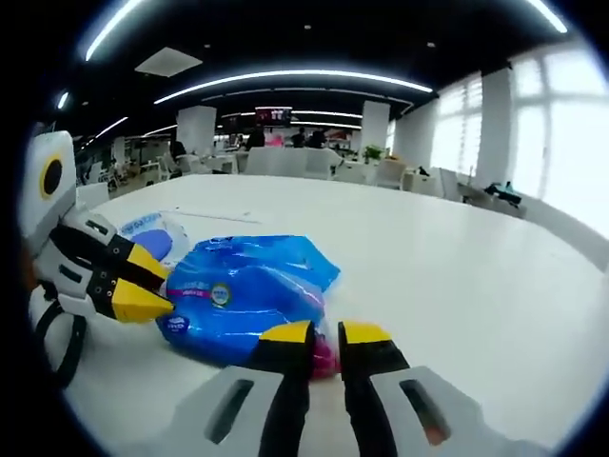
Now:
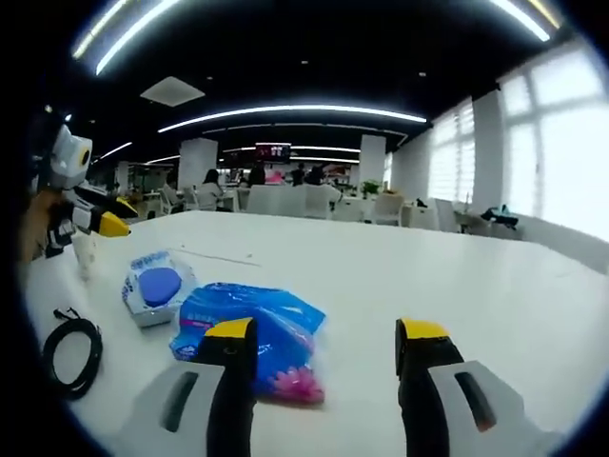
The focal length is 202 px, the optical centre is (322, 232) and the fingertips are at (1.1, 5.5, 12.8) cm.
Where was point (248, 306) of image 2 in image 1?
[248, 267]
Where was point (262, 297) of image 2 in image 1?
[264, 255]
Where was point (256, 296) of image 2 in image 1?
[257, 255]
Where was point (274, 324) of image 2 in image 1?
[278, 282]
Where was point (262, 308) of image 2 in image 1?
[263, 267]
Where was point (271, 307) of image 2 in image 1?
[274, 264]
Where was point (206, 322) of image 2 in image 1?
[197, 289]
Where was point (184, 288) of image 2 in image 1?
[174, 249]
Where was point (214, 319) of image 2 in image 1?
[208, 285]
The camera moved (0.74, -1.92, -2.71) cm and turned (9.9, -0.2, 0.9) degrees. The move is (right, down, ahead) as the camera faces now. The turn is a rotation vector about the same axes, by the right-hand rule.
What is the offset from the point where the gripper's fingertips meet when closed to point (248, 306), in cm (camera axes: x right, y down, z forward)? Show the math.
In image 1: (248, 267)
Lens distortion: small
With the camera's turn undone = (248, 267) rotated by (-9.9, 0.2, -0.9) degrees = (246, 306)
Parallax in x = 246 - 248 = -2 px, too small to triangulate
Depth by eye: about 15.1 cm
Right of the camera: about -6.1 cm
Down from the camera: about 6.0 cm
Offset = (right, down, depth) - fingertips = (-6.1, 6.0, 15.1) - (1.1, 5.5, 12.8) = (-7.2, 0.5, 2.3) cm
Between the fingers? no
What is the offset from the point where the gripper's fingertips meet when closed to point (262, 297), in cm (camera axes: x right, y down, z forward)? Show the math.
In image 1: (264, 255)
Lens distortion: too large to triangulate
Depth by eye: about 16.1 cm
Right of the camera: about -5.2 cm
Down from the camera: about 5.5 cm
Offset = (right, down, depth) - fingertips = (-5.2, 5.5, 16.1) - (1.1, 5.5, 12.8) = (-6.3, 0.0, 3.3) cm
Between the fingers? no
